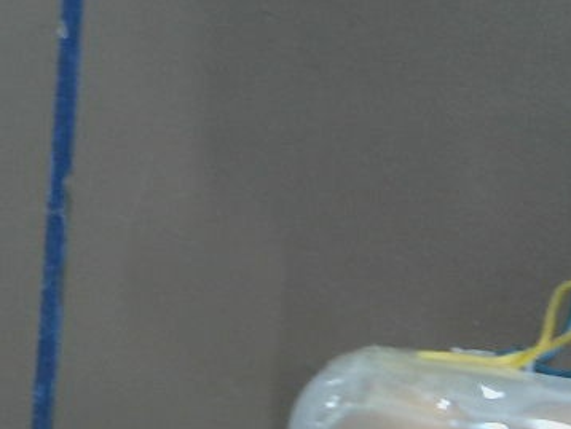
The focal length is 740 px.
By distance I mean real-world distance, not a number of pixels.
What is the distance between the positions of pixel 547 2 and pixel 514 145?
4.6 cm

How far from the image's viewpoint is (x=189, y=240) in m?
0.27

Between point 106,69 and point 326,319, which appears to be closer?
point 326,319

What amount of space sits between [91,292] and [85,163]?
2.00 inches

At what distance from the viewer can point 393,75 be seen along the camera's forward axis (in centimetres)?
25.7

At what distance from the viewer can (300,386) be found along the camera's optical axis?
0.841ft

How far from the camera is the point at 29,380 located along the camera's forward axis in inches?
11.39

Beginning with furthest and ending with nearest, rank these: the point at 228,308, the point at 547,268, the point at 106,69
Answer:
the point at 106,69
the point at 228,308
the point at 547,268

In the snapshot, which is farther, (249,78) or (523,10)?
(249,78)

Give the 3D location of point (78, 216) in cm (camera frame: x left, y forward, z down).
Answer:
(8.1, 28.8, 0.1)

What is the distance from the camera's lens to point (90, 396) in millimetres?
281

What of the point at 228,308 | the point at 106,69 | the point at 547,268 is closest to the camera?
the point at 547,268

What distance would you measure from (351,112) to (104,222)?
0.10 m

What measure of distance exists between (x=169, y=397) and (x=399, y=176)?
0.12m

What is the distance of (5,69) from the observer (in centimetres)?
30.4

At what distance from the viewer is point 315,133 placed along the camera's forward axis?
0.26 m

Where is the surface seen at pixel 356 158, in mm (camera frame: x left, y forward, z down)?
(-24, 258, -19)

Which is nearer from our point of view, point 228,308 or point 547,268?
point 547,268

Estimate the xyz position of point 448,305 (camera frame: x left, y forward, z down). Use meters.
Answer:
(-0.054, 0.244, 0.030)

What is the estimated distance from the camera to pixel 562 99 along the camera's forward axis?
0.24 metres

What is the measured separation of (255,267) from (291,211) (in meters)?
0.02

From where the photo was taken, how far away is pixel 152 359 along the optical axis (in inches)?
10.79

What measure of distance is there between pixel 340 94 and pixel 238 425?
0.12 m
